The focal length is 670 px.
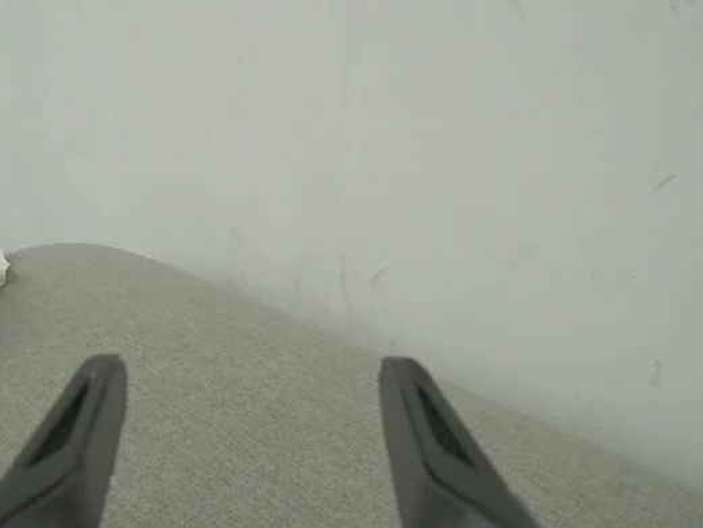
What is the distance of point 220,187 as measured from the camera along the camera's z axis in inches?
26.54

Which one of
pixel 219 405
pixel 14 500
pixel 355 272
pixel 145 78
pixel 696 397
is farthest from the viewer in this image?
pixel 145 78

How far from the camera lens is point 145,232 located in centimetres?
78.3

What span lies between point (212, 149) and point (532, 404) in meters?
0.379

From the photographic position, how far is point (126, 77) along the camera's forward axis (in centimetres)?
71.0

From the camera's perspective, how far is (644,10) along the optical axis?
410 millimetres

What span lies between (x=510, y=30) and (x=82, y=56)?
0.508m

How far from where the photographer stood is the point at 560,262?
1.599ft

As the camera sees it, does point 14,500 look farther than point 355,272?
No

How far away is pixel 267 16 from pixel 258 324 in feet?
0.883

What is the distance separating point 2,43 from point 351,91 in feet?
1.881

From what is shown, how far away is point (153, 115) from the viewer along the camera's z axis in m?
0.703

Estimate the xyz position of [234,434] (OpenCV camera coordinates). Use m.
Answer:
(-0.062, 0.090, 0.343)

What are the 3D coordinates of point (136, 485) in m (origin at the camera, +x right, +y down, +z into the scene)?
(-0.100, 0.104, 0.298)

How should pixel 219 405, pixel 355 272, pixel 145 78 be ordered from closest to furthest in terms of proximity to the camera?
pixel 219 405
pixel 355 272
pixel 145 78

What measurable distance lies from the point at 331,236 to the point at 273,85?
0.143 m

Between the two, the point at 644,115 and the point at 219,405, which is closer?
the point at 219,405

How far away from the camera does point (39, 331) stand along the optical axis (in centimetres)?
43.0

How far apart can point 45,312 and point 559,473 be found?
352 millimetres

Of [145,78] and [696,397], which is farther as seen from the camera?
[145,78]

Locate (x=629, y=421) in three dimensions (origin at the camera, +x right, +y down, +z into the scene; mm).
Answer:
(192, 111, 493)

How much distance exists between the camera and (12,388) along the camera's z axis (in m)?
0.363

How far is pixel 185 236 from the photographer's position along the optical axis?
0.738 m
